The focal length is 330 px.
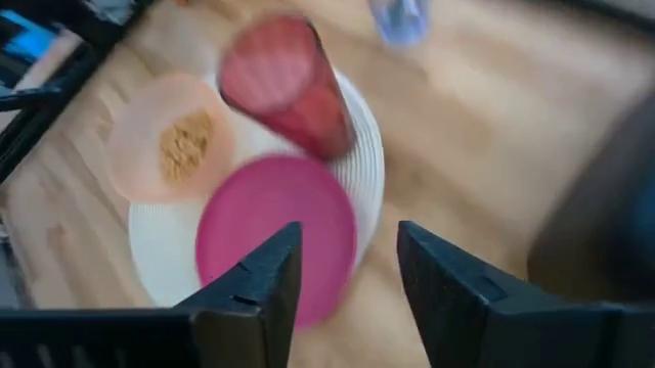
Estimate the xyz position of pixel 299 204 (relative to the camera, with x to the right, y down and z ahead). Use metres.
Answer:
(-0.025, 0.023, 0.383)

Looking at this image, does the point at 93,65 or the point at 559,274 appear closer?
the point at 559,274

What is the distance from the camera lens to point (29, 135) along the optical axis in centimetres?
61.5

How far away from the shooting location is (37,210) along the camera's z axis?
22.30 inches

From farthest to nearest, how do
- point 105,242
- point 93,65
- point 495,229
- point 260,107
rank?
point 93,65 → point 105,242 → point 495,229 → point 260,107

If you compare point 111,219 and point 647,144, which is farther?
point 111,219

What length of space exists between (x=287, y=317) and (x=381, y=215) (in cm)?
28.4

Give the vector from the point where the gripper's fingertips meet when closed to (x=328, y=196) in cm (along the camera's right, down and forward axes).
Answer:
(-0.4, -0.5, 26.0)

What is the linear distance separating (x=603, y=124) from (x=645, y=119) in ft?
0.097

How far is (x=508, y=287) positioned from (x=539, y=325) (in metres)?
0.017

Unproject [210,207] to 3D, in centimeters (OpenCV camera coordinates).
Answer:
(-13.4, 2.7, 40.7)

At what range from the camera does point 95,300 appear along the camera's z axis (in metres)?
0.462

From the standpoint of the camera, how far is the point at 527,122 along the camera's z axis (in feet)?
1.078

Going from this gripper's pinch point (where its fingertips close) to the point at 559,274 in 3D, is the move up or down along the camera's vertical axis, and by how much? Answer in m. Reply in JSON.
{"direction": "down", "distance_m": 0.059}

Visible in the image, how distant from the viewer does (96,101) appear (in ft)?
1.937

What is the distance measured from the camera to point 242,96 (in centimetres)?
26.9

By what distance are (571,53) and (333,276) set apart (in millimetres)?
325

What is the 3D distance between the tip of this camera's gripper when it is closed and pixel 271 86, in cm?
23.7

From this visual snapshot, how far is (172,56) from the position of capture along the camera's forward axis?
541mm

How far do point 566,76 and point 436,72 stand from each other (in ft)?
0.405

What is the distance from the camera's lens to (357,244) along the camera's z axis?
1.136 feet

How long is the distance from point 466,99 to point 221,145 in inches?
11.15

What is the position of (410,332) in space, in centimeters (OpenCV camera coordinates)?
(8.4, 14.0, 31.7)

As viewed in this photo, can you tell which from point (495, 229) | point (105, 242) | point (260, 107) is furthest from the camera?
point (105, 242)

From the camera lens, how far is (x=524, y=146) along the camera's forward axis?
1.061ft

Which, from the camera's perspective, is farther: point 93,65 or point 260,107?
point 93,65

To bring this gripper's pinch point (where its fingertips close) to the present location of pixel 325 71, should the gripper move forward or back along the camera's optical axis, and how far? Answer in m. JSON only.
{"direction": "forward", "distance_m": 0.145}
